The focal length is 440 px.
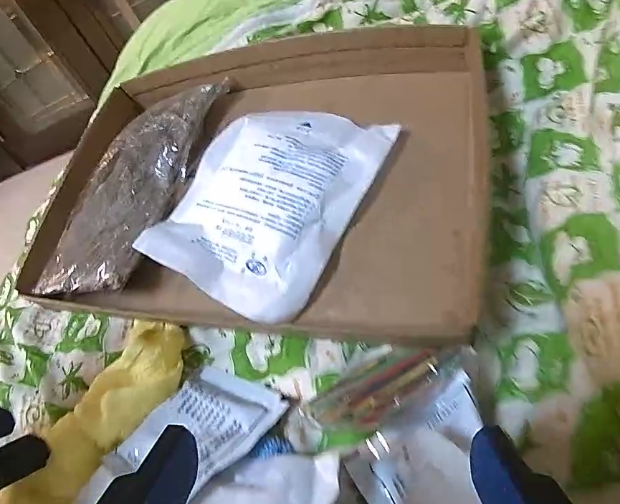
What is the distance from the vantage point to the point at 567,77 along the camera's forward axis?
0.729 ft

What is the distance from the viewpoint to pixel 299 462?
0.546 ft

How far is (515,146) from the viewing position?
0.775ft

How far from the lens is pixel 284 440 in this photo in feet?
0.609

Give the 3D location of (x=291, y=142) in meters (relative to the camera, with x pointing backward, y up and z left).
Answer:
(-0.263, 0.067, 0.012)

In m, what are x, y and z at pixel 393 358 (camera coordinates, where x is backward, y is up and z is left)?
(-0.189, -0.047, -0.037)

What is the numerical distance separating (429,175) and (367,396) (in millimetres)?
128

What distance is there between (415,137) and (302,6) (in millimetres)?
186

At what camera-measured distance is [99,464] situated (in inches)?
7.51

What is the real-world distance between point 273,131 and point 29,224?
289 millimetres

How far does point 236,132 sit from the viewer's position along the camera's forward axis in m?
0.285

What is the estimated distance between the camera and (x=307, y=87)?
309 millimetres

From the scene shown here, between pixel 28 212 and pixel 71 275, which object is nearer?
pixel 71 275

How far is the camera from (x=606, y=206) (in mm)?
160

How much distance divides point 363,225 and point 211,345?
0.106 metres

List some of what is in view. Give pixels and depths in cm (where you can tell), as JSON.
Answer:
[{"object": "dark clear-wrapped packet", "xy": [130, 193]}, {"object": "flat cardboard tray", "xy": [431, 259], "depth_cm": 21.4}, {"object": "yellow towel", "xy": [102, 409], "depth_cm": 20.2}, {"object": "white printed pouch", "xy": [273, 201], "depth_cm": 24.2}]

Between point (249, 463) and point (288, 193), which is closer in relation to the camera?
point (249, 463)

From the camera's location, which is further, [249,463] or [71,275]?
[71,275]
